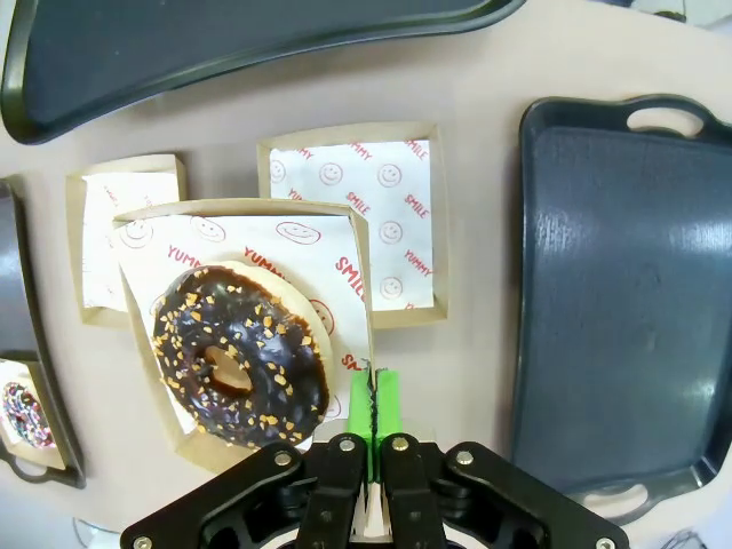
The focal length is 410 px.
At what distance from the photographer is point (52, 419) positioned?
36.6cm

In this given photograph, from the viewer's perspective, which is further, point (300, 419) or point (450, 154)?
point (450, 154)

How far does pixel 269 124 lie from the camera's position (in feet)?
1.02

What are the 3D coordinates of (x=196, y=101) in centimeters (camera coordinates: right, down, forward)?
(-14.5, -15.5, 30.9)

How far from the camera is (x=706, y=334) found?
0.31 meters

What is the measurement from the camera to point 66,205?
0.32 metres

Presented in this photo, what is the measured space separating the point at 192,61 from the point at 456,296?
0.28m

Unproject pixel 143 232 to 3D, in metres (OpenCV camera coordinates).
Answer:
(-0.097, -0.022, 0.161)

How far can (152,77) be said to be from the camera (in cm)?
27.2

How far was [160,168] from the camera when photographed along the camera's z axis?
0.32m

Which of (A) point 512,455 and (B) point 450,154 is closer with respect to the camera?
(B) point 450,154

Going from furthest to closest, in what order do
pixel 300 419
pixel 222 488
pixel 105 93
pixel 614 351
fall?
pixel 614 351
pixel 105 93
pixel 300 419
pixel 222 488

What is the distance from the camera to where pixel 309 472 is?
0.10 metres

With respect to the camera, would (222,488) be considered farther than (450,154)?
No

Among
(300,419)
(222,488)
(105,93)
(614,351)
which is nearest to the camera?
(222,488)

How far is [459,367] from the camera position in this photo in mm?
345

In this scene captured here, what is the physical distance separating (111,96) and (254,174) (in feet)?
0.48

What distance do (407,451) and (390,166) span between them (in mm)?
244

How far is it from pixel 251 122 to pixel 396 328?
8.15 inches

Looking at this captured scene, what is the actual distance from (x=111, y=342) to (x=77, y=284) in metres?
0.07

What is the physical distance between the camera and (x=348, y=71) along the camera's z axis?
0.972 feet

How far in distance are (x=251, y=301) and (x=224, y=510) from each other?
0.09 m

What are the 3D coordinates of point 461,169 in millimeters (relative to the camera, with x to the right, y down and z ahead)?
(73, -88, 308)
